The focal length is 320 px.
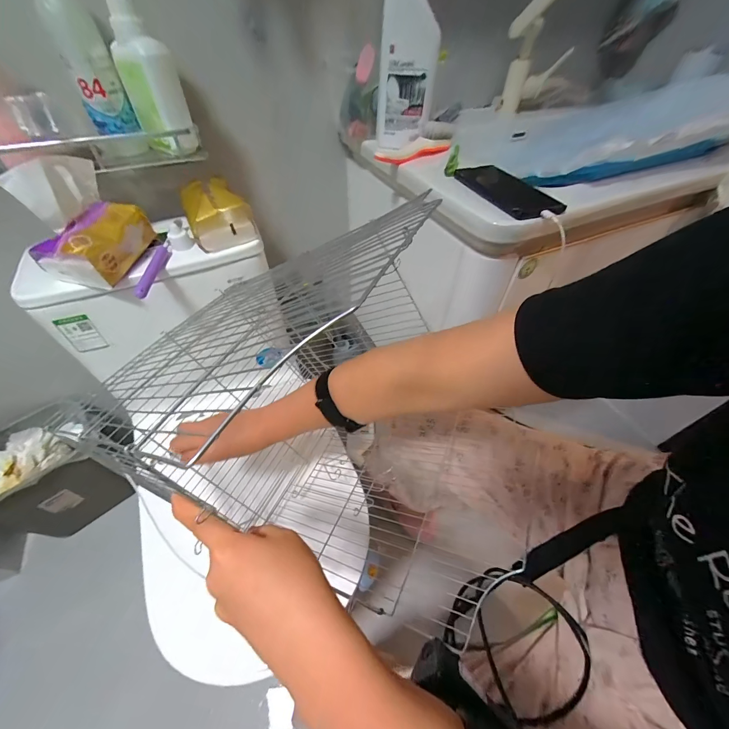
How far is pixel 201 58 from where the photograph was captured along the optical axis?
614 millimetres

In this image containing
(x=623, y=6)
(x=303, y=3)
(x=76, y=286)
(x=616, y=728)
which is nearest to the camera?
(x=616, y=728)

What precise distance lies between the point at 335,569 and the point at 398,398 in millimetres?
359

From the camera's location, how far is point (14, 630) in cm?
80.4

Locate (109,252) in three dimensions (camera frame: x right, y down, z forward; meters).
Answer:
(-0.362, -0.159, 0.450)

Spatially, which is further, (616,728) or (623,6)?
(623,6)

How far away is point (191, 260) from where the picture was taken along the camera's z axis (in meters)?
0.515

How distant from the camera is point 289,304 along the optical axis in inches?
22.81

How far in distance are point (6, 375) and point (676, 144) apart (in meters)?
1.319

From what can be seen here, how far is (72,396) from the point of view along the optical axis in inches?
31.24

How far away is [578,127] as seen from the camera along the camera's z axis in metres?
0.759

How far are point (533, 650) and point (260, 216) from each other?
1.168m

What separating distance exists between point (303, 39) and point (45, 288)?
619mm

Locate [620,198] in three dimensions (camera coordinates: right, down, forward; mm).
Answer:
(380, -247, 472)

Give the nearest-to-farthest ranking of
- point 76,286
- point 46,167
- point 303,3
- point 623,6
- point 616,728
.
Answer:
point 616,728 < point 46,167 < point 76,286 < point 303,3 < point 623,6

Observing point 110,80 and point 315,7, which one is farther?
point 315,7

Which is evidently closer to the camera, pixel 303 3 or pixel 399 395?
pixel 399 395

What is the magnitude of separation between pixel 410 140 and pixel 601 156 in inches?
19.68

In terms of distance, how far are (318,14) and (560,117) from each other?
0.591m

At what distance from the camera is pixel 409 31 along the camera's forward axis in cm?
55.1

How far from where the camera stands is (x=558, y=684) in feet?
1.073

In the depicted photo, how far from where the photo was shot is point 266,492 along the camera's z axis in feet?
1.846

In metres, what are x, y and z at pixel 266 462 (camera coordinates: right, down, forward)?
(-0.178, 0.178, 0.575)
